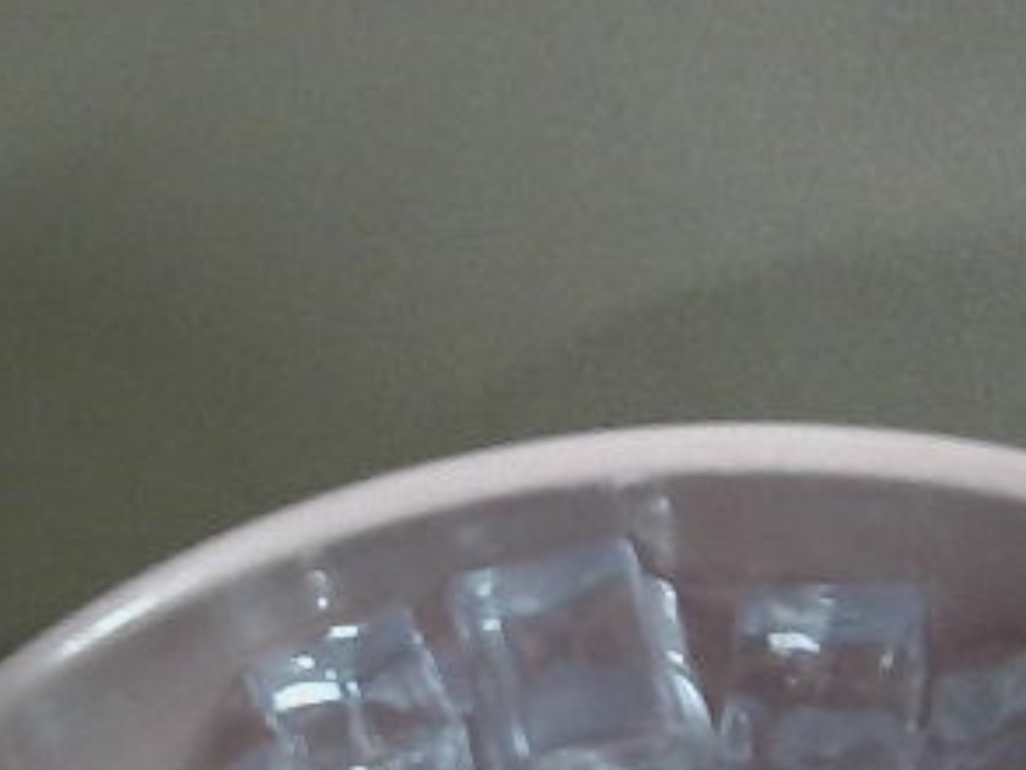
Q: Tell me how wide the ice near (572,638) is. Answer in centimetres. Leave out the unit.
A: 2.3
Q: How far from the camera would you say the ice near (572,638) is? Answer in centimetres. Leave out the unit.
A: 16.7
